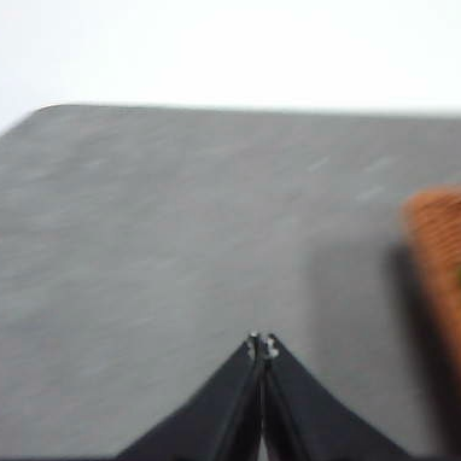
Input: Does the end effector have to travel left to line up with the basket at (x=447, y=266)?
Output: Nope
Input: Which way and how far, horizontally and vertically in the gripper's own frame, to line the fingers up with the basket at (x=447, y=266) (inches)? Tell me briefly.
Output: Move the gripper 3.9in right and 1.8in down.
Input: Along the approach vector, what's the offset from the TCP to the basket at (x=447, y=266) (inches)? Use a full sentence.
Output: The forward offset of the basket at (x=447, y=266) from the gripper's fingertips along the gripper's pointing direction is 6.7in.
